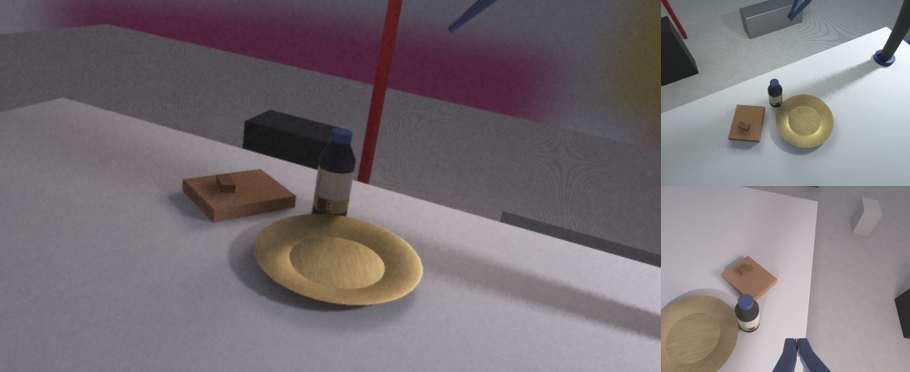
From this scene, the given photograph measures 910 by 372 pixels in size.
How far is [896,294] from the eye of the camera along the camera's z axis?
1585mm

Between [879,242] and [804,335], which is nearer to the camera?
[804,335]

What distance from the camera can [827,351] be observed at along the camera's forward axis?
1.22 metres

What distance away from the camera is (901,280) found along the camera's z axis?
5.555 feet

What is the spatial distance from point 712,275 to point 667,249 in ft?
0.62

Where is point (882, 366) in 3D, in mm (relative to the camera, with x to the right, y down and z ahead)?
(701, 639, 1200)

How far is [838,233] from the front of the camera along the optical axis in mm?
2018

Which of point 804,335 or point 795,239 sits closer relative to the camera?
point 804,335

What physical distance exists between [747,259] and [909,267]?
6.450 ft

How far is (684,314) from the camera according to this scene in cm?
42.4

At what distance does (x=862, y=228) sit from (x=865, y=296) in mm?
885

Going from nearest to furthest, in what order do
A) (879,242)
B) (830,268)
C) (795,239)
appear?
(795,239), (830,268), (879,242)

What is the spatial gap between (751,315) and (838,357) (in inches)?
42.84

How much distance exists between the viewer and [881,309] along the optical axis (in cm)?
147.3

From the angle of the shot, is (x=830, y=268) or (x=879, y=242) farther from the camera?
(x=879, y=242)

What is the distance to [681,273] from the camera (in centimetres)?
49.9

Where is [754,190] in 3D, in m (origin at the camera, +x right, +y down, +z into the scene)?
(-0.151, -0.431, 0.805)

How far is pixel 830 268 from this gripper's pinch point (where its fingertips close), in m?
1.60

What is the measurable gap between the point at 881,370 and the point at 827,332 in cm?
44.0

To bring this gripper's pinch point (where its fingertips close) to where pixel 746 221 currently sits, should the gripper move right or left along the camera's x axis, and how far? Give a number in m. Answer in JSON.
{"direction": "left", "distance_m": 0.170}

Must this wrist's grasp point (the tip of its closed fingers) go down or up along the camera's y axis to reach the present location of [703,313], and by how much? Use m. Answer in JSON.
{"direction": "down", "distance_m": 0.031}

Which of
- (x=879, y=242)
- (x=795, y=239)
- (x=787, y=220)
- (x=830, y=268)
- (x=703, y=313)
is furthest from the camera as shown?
(x=879, y=242)

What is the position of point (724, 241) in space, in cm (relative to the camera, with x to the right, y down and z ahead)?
(-22.0, -13.6, 59.3)

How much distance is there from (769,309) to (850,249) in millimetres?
1667

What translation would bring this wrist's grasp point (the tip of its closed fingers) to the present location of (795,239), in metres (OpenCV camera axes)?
(0.027, -0.210, 0.491)

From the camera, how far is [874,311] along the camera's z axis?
1454 millimetres

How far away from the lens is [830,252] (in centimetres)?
180.8
